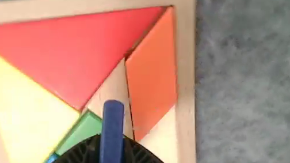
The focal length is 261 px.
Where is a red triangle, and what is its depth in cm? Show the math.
Location: (71, 51)
Opposite edges: (67, 17), (77, 109)
Size in the image = √((77 - 67)² + (109 - 17)²) = 93 px
True size ≈ 4.9 cm
Distance = focal length × true size / size in the image = 261 × 4.9 / 93 = 13.8 cm
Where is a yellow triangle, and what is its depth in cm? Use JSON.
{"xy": [19, 113], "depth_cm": 15.1}
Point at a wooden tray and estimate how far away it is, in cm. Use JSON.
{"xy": [186, 51], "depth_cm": 13.3}
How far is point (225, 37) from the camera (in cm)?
13.7
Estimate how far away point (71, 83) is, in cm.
14.1
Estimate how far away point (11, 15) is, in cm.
13.1
